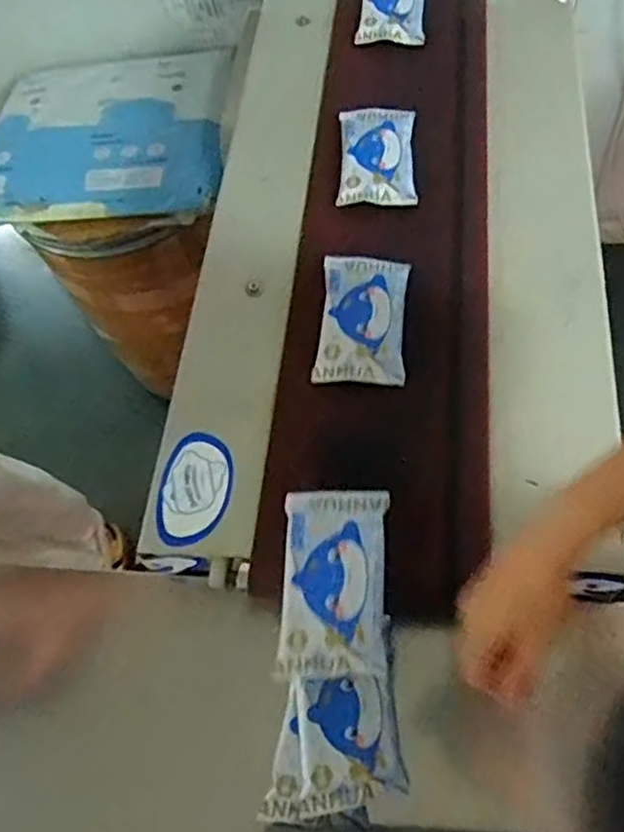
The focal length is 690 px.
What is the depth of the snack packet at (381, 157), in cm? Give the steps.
Edges: (376, 107), (376, 206)
True span ≈ 11.1 cm
Span in the image = 206 - 107 = 99 px
Distance from the camera = focal length · true span / span in the image = 690 · 11.1 / 99 = 77.4 cm
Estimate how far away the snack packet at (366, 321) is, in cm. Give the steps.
Edges: (358, 256), (358, 384)
True span ≈ 12.5 cm
Span in the image = 384 - 256 = 128 px
Distance from the camera = focal length · true span / span in the image = 690 · 12.5 / 128 = 67.4 cm
